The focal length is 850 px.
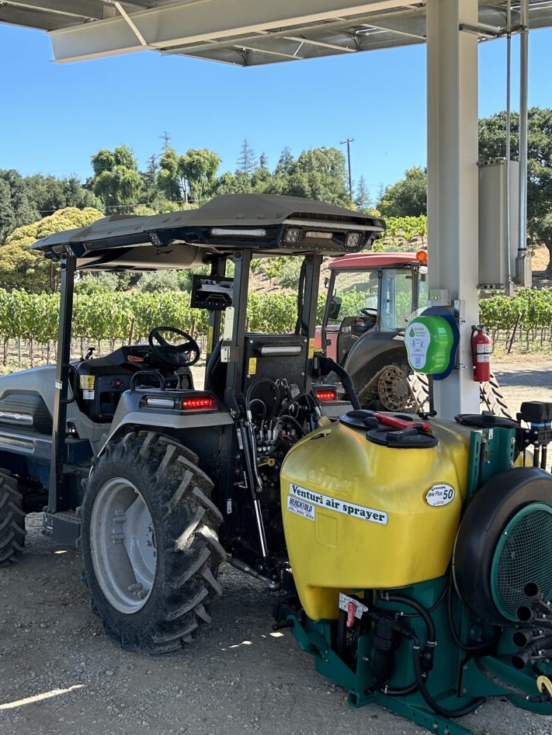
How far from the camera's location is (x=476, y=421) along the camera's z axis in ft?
13.0

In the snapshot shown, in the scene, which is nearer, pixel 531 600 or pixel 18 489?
pixel 531 600

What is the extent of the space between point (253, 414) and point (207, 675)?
136 cm

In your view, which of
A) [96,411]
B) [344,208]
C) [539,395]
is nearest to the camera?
[344,208]

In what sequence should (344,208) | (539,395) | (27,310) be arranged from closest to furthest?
(344,208) → (539,395) → (27,310)

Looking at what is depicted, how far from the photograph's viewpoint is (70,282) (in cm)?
542

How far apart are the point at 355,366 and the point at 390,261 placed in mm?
1417

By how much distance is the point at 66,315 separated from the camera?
5.45 metres

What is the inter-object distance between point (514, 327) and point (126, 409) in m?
24.1

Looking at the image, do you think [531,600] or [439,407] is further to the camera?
[439,407]

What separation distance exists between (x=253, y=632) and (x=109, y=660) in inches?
31.6

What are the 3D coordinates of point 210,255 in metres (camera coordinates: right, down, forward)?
(-0.42, -0.72, 5.44)

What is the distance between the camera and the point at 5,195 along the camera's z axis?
63.8 meters

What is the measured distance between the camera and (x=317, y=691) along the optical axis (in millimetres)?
4072

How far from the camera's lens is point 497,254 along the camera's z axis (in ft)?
23.7

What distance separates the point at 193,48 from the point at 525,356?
719 inches

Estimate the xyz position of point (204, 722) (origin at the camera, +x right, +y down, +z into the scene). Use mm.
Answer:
(-312, 1553, 3794)

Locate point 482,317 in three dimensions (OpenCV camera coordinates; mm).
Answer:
(6615, -1619, 27292)

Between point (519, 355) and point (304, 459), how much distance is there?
23243mm

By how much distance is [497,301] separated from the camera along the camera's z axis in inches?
1093

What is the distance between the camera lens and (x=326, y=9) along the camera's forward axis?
7.47 m

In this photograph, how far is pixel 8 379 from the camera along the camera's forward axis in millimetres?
6293

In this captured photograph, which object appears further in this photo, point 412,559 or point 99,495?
point 99,495
